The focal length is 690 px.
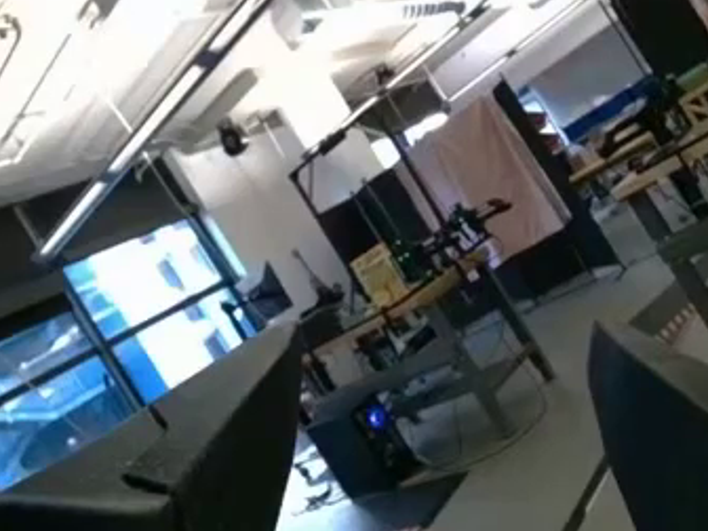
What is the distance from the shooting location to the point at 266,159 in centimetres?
531.6

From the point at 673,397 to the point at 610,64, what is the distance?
17.861 ft

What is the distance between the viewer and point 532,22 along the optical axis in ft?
17.217

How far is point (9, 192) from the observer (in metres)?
5.295

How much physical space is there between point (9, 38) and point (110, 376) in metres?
2.426

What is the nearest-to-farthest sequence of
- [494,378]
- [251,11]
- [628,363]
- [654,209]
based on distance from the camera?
[628,363]
[654,209]
[494,378]
[251,11]

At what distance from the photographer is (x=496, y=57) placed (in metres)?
5.373

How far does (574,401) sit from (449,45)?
3.335 m

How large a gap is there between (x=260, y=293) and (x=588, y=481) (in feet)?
9.706

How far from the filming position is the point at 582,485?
93.93 inches

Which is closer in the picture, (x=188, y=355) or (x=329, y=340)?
(x=329, y=340)

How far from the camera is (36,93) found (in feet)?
14.453

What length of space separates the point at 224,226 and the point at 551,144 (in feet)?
8.335

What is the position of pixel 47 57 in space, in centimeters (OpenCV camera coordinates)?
(-182.7, -124.5, 418.4)

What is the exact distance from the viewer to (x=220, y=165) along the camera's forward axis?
5.279 metres

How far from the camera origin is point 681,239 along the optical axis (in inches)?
97.56

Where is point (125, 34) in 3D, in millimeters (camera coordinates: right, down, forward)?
(-1388, -1411, 4238)

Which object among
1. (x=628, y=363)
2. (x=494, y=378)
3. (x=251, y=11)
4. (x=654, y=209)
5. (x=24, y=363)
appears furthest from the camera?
(x=24, y=363)

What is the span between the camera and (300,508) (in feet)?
13.231

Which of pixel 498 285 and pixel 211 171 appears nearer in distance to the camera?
pixel 498 285

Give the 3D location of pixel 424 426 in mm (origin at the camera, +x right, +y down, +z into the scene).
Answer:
(416, 930, 3993)

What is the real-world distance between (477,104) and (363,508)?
3111 mm

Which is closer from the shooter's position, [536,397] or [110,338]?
[536,397]
